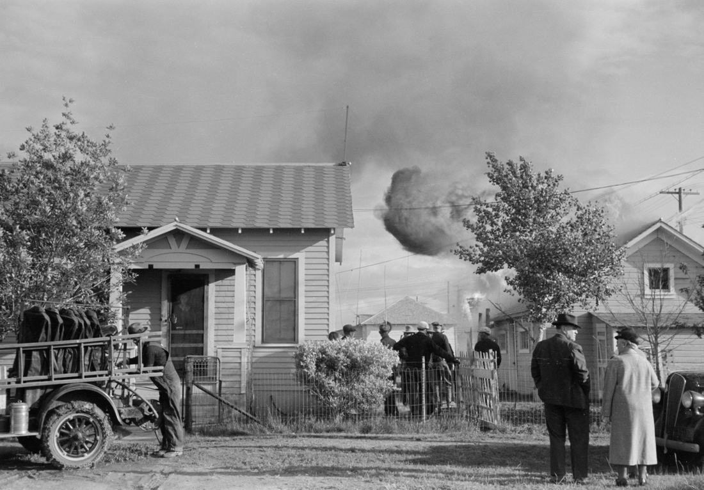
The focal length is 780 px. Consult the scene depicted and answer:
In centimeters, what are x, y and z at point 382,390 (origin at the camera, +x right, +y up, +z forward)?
(52, -250, 1347)

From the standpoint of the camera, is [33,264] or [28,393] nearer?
[28,393]

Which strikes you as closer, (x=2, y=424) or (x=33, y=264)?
(x=2, y=424)

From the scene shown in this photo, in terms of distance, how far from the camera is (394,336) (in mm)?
68562

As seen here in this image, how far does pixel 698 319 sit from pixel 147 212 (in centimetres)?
1760

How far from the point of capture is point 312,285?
17.0 metres

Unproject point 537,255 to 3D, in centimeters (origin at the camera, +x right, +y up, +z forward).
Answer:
(420, -24, 1775)

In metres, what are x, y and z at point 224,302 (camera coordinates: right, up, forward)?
(-2.69, -1.21, 16.53)

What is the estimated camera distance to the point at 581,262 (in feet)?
58.0

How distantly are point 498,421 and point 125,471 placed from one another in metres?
6.23

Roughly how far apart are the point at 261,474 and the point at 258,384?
719 cm

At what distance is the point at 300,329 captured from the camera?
660 inches

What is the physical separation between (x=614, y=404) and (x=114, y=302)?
868cm

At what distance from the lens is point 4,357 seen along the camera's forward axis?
16609 millimetres

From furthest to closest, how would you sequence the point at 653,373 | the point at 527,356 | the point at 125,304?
the point at 527,356 > the point at 125,304 > the point at 653,373

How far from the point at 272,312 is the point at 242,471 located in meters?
7.98

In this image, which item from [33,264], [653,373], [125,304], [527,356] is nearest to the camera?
[653,373]

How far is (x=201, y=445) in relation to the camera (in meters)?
11.3

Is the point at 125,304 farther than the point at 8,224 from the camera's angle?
Yes

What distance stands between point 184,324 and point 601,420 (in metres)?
8.66

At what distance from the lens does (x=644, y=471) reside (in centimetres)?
836

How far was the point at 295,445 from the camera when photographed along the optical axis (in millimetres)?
11133

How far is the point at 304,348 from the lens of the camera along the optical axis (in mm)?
13719
